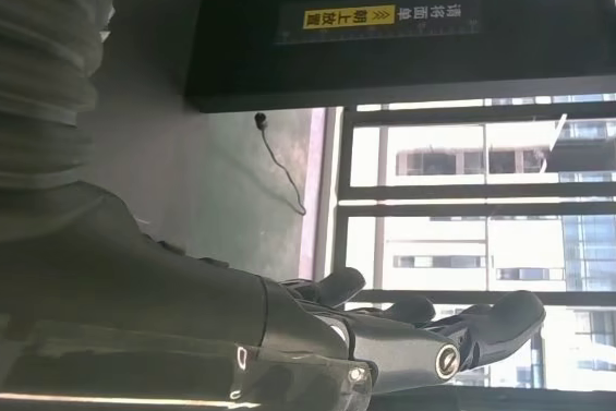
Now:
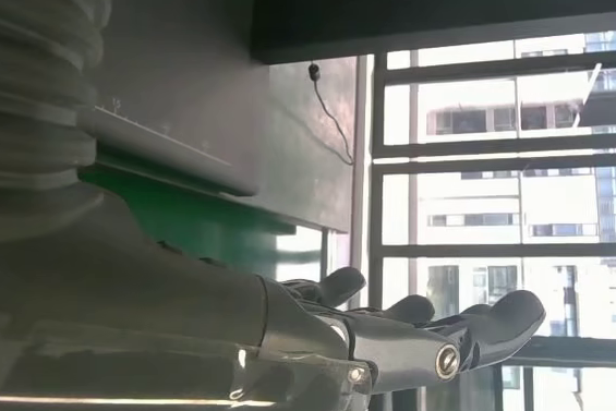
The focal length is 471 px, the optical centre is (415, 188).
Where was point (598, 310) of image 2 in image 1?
[562, 357]
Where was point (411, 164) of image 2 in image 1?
[378, 206]
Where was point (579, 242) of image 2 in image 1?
[544, 289]
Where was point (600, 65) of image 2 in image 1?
[565, 116]
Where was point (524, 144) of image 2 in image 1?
[492, 190]
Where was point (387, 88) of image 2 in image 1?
[356, 130]
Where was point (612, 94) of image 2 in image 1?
[578, 142]
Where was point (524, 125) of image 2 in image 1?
[493, 170]
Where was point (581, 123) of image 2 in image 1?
[548, 169]
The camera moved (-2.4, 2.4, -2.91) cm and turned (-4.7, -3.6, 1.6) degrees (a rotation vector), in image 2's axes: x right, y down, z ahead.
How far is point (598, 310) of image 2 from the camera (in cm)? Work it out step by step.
Match in image 1: (562, 357)
Lens distortion: small
Corrected for the turn = (562, 357) rotated by (4.7, 3.6, -1.6) degrees = (595, 313)
Shift in x = 595 - 598 = -3 px, too small to triangulate
Depth ≈ 261.7 cm
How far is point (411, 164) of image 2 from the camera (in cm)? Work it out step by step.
Match in image 1: (378, 206)
Lens distortion: small
Corrected for the turn = (378, 206) rotated by (4.7, 3.6, -1.6) degrees = (408, 168)
Shift in y = 168 - 164 = 4 px, too small to triangulate
Depth ≈ 312.7 cm
